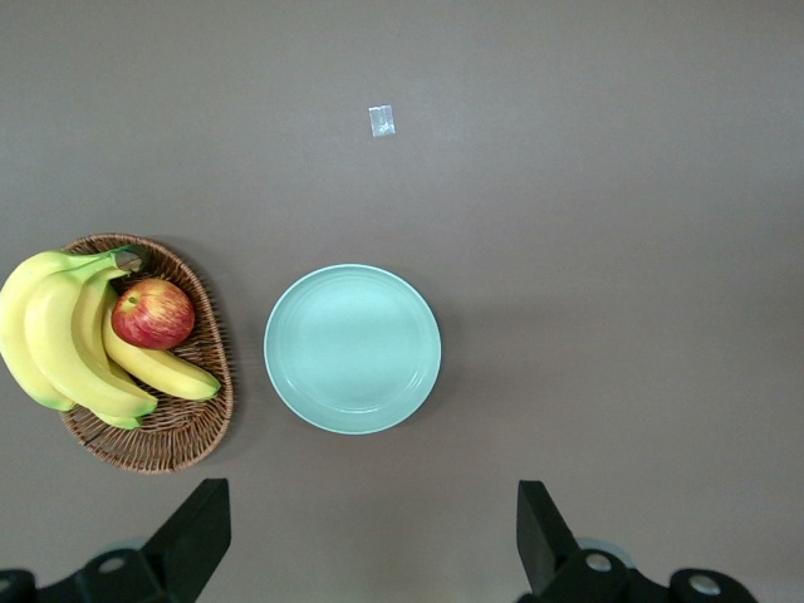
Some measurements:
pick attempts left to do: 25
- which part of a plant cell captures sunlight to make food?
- the chloroplast
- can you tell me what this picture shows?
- it shows a wicker basket holding bananas and an apple beside an empty plate on a grey surface, with two black gripper fingers at the bottom edge.
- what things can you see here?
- bananas, an apple, a wicker basket, a plate, a small shiny clear piece and gripper fingers
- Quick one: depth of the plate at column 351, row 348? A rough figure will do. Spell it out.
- five hundred sixty-three millimetres
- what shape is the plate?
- the plate is round.
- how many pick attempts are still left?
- there are 25 pick attempts left.
